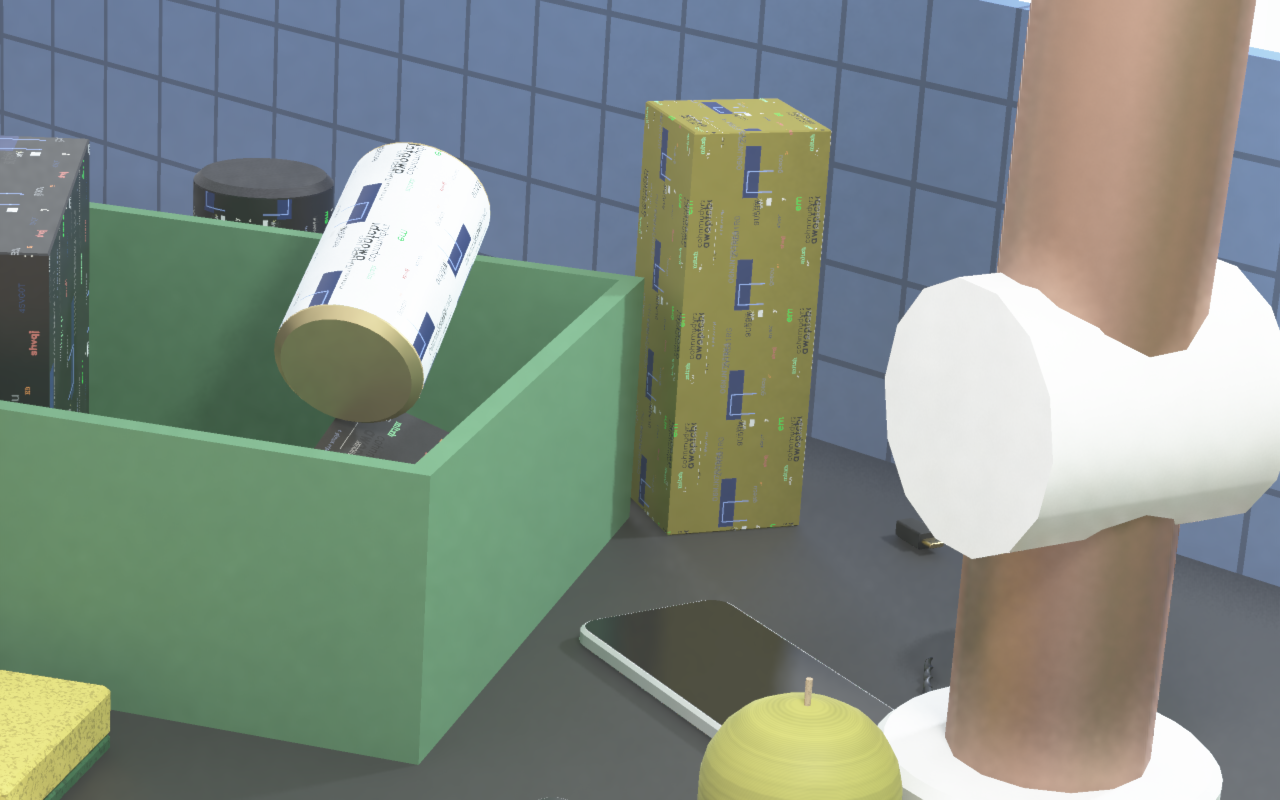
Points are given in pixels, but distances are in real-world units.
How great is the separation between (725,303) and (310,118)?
66.3 cm

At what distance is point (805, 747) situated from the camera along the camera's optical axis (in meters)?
1.062

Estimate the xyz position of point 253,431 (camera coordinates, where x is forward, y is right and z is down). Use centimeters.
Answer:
(148.1, -19.0, 1.5)

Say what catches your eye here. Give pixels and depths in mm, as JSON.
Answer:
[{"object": "plug", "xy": [916, 534], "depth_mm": 1430}]

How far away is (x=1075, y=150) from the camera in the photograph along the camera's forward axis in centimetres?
103.1

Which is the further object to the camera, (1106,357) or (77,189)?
(77,189)

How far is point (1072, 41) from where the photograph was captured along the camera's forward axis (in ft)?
3.356

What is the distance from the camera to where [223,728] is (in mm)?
1193

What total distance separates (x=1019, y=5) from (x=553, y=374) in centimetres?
46.5

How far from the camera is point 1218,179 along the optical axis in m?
1.045

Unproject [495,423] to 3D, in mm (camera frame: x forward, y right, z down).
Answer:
(1209, -58, 9)

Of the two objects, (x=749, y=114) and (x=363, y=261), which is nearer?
(x=363, y=261)

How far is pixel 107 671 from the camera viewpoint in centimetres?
120.0

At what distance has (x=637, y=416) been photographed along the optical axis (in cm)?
145.7

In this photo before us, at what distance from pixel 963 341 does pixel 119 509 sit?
0.343 metres

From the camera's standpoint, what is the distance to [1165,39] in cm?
101.2

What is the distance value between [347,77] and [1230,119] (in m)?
1.010
